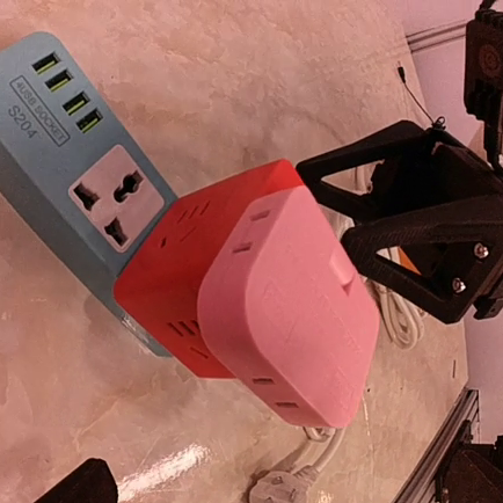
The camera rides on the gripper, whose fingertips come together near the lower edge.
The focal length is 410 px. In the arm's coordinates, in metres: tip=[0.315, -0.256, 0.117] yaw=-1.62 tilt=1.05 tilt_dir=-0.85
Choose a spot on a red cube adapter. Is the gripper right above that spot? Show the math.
Red cube adapter: at (155, 289)
Going straight down, the gripper lands at: (88, 427)
Error right in the image ≈ -0.006 m, ignoring height (the point only appears right of the landing spot because of the viewpoint)
Error up in the image ≈ 0.055 m
Image right, in the arm's axes = (cos(yaw), sin(yaw)) = (cos(-1.62), sin(-1.62)) = (-0.049, -0.999)
Image up, in the arm's axes = (-sin(yaw), cos(yaw)) = (0.999, -0.049)
Move = error right · image right + error up · image up = -0.006 · (-0.049, -0.999) + 0.055 · (0.999, -0.049) = (0.055, 0.003) m
New position = tip + move = (0.315, -0.256) + (0.055, 0.003) = (0.370, -0.253) m
Length of the move = √(0.055² + 0.003²) = 0.055 m
Lined up (within 0.02 m)? 0.055 ≥ 0.02, so no
